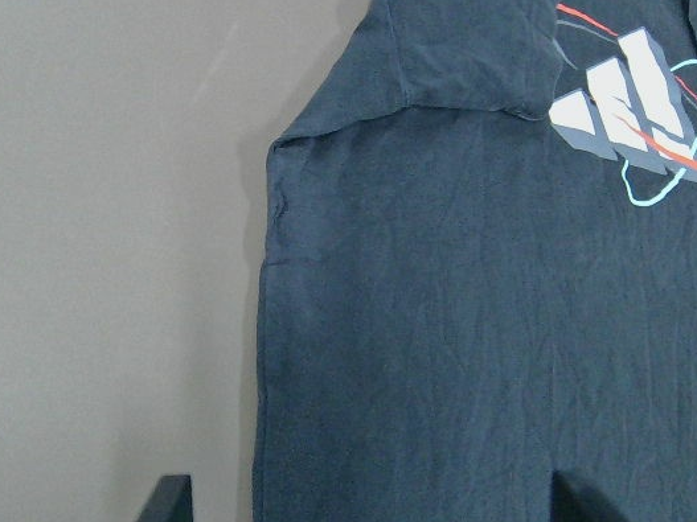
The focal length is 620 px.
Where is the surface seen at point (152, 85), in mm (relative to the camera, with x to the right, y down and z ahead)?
(-97, -87, 301)

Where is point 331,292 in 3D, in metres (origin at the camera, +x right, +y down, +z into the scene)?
(-0.009, 0.017, 0.328)

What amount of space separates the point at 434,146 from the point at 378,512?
0.688ft

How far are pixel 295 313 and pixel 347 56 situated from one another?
0.488 ft

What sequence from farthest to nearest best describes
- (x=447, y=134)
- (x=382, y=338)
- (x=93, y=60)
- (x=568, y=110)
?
(x=568, y=110)
(x=447, y=134)
(x=382, y=338)
(x=93, y=60)

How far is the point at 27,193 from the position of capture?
0.868 feet

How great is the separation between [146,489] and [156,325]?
0.07m

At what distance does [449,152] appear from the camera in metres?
0.38

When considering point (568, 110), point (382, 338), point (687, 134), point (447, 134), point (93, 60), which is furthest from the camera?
point (687, 134)

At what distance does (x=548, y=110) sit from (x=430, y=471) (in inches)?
9.66

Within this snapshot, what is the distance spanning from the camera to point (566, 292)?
0.40 m

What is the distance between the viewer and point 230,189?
12.23 inches

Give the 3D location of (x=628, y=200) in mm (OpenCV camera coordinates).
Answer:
(199, -43, 446)

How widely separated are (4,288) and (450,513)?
245 mm

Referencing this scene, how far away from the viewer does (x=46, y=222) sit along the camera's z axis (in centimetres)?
26.6

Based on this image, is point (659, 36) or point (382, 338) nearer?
point (382, 338)

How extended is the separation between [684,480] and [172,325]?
1.161 feet

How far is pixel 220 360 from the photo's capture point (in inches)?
11.50

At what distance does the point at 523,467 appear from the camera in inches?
14.09

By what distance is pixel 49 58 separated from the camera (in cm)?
27.9

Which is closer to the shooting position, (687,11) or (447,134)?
(447,134)

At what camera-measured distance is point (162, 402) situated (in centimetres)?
27.6

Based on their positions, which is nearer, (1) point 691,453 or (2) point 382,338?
(2) point 382,338
